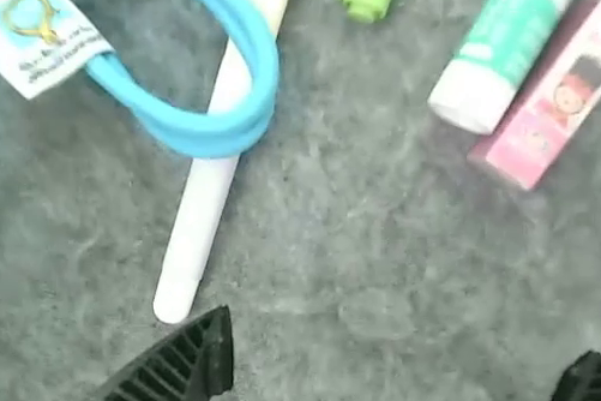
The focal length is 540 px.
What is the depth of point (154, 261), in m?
0.165
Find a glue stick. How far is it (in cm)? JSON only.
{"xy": [476, 88], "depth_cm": 14.1}
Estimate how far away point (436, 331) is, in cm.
17.1
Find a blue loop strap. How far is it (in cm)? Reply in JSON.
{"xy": [193, 133], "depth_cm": 14.2}
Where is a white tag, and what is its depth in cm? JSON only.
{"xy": [29, 30], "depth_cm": 13.3}
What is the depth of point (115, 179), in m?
0.160
